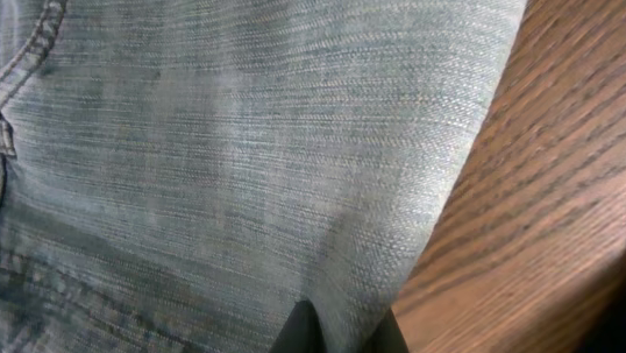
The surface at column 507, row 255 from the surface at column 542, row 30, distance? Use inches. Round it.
3

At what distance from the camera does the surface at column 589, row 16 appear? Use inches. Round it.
4

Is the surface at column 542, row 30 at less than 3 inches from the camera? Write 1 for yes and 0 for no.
0

